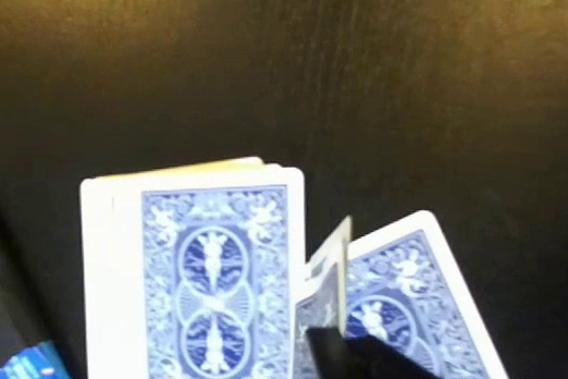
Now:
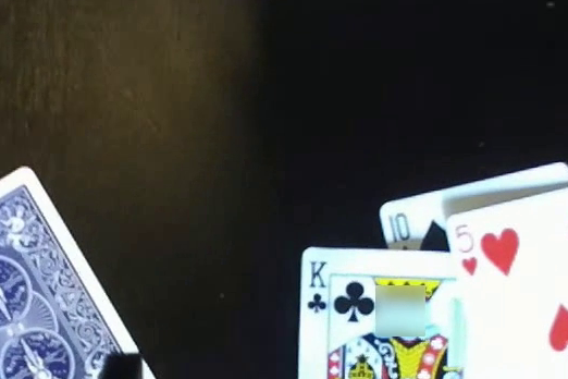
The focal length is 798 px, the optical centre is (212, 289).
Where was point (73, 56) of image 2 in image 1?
[492, 96]
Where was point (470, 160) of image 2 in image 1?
out of view
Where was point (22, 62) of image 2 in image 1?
[434, 101]
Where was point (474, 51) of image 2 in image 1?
out of view
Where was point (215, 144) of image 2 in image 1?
out of view
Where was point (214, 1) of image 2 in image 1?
out of view
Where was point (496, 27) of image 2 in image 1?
out of view
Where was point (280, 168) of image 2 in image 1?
out of view
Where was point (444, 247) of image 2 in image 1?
out of view
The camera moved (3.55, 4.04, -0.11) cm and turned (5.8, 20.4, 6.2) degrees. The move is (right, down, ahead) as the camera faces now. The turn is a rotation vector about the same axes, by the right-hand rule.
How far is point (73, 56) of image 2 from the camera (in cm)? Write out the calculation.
In image 1: (492, 96)
Lens distortion: small
With the camera's turn undone = (492, 96) rotated by (-5.8, -20.4, -6.2) degrees = (179, 176)
Parallax in y = 176 - 56 = 120 px
Pixels from centre = 176 - 289 = -113 px
Depth = (focal length * move down - pixels from centre * move ahead) / parallax = (798 * 4.04 - (-113) * (-0.11)) / 120 = (3223.92 - 12.43) / 120 = 3211.49 / 120 = 26.8 cm
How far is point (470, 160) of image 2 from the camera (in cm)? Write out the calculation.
In image 1: out of view, so can't triangulate
Depth by eye: about 26.4 cm
